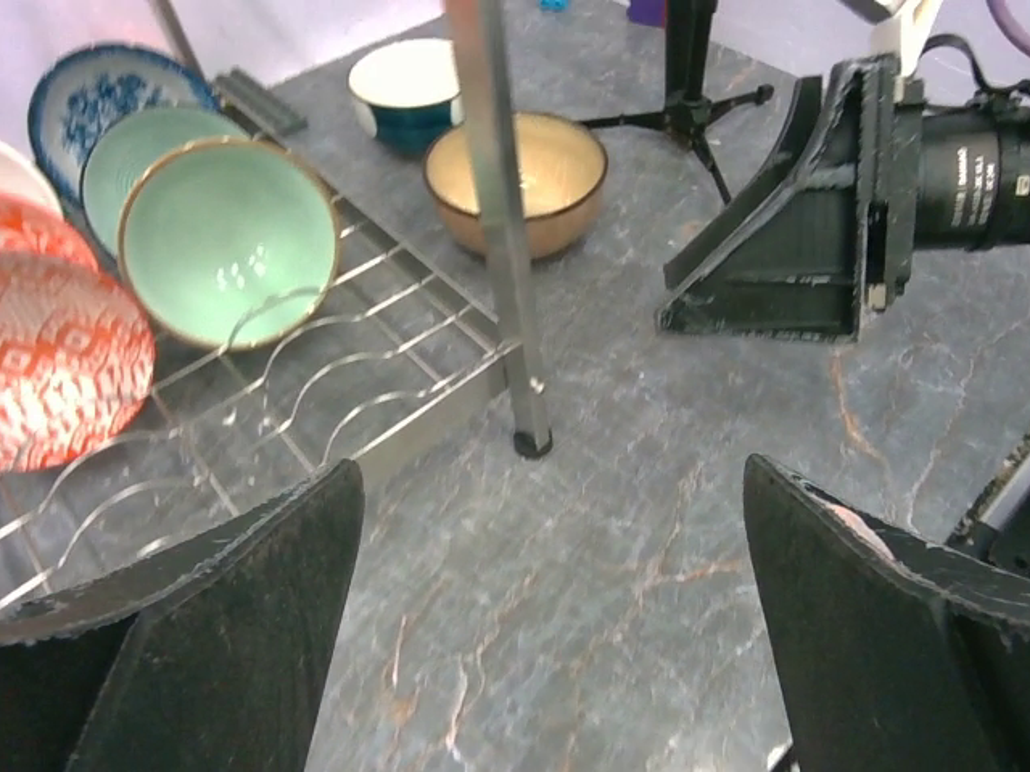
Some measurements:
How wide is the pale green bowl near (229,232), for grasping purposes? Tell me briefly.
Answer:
Something like 4.6 inches.
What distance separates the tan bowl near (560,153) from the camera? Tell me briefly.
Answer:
I'd say 20.7 inches.
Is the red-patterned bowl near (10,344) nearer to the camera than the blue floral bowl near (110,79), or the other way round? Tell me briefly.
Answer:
The red-patterned bowl is in front.
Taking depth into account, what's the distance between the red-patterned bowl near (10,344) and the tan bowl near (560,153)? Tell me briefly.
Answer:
The distance is about 14.5 inches.
